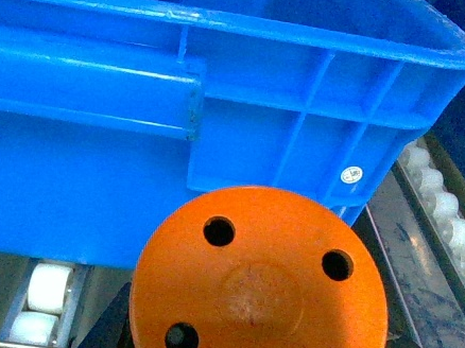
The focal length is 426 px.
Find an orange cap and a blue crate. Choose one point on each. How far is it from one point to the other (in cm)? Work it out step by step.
Orange cap: at (258, 312), depth ≈ 7.1 cm
Blue crate: at (97, 113), depth ≈ 15.0 cm
Gap across the image ≈ 6.7 cm
Depth gap = 15.0 - 7.1 = 7.9 cm
Total distance = sqrt(gap across the image^2 + depth gap^2) = sqrt(6.7^2 + 7.9^2) = 10.4 cm
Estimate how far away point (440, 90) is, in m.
0.17
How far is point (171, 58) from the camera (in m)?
0.15
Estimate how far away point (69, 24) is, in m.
0.14
